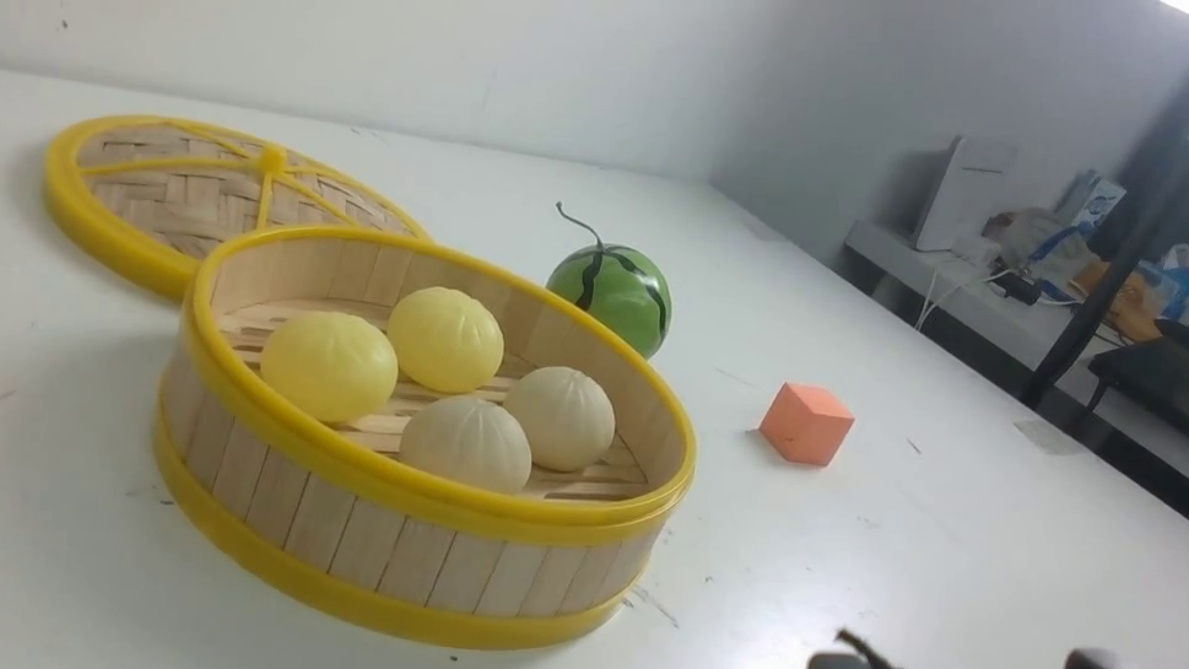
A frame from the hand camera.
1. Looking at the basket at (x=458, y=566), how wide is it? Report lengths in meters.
My estimate is 0.199 meters.
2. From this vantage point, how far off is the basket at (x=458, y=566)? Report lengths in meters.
0.396 meters.
